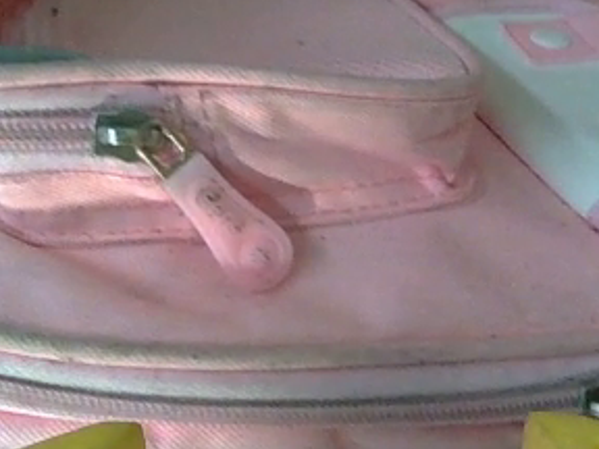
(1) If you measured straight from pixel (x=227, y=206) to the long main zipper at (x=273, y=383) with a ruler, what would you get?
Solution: They're about 0.034 meters apart.
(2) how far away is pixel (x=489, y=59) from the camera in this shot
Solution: Roughly 0.242 meters.
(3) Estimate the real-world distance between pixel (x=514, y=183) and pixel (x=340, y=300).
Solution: About 0.061 meters, straight-line.
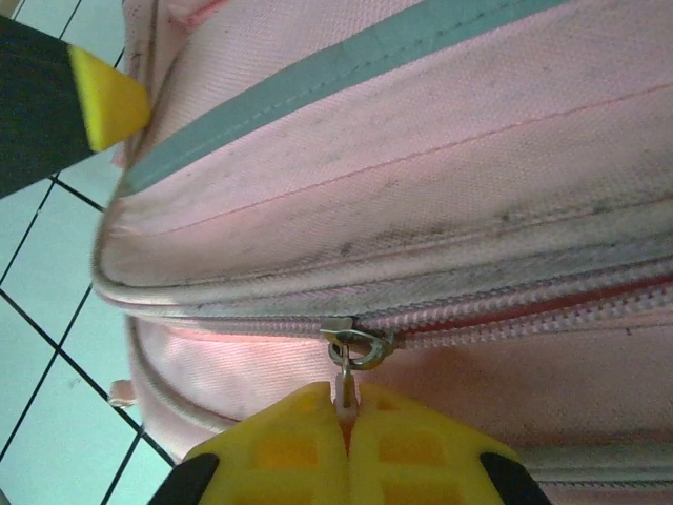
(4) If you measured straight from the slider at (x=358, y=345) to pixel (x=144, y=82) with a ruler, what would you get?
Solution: They're about 0.144 meters apart.
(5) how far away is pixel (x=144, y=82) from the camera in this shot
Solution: Roughly 0.168 meters.
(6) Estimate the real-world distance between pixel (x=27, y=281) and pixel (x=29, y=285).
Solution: About 0.005 meters, straight-line.
